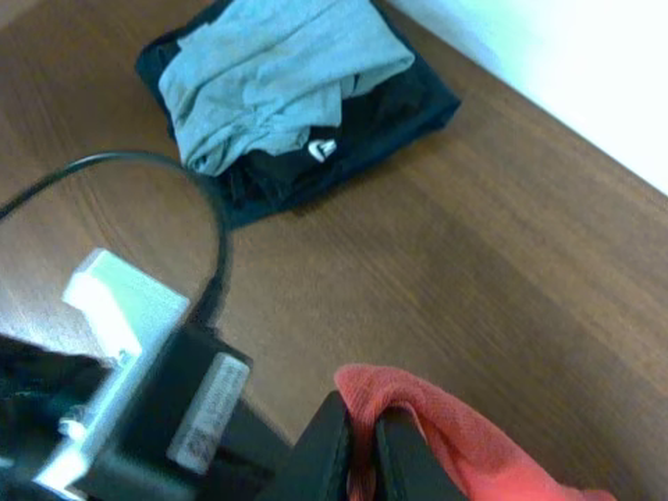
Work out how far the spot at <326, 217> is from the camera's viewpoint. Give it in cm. 44.4 cm
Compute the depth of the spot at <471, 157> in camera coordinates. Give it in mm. 439 mm
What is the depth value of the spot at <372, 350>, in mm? 392 mm
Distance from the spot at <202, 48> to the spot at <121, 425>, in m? 0.423 m
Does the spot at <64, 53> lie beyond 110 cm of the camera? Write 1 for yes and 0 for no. 0
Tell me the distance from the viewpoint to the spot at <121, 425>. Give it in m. 0.106 m
